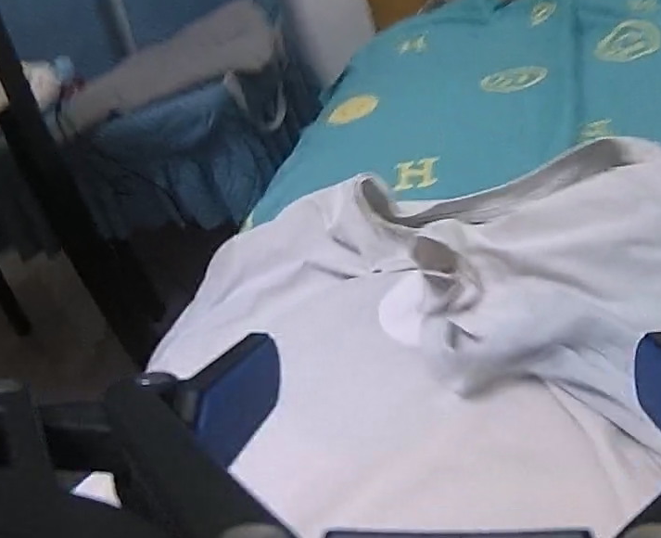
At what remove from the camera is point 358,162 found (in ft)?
2.36

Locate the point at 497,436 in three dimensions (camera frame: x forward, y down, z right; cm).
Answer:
(36.5, 9.3, 8.9)

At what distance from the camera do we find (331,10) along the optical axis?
4.354 ft

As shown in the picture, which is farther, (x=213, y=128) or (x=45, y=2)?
(x=45, y=2)

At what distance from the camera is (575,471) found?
1.051 ft

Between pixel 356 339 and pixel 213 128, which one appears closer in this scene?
pixel 356 339

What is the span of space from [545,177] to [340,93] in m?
0.50

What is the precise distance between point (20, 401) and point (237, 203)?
3.488 ft

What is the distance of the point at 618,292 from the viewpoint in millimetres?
388

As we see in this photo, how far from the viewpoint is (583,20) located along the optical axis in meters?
0.82

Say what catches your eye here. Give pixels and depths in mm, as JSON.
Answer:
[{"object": "folded sleeve", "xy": [494, 339], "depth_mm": 383}, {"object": "shirt", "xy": [448, 441], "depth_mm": 377}]

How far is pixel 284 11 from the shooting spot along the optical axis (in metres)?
1.33

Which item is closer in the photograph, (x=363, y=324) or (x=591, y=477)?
(x=591, y=477)

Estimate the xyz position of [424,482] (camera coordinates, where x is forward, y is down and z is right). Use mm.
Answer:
(359, 116, 47)

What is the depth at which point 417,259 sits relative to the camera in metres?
0.49

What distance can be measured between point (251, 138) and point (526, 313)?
78.8 cm

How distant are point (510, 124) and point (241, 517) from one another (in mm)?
656

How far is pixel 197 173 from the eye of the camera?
3.699 ft
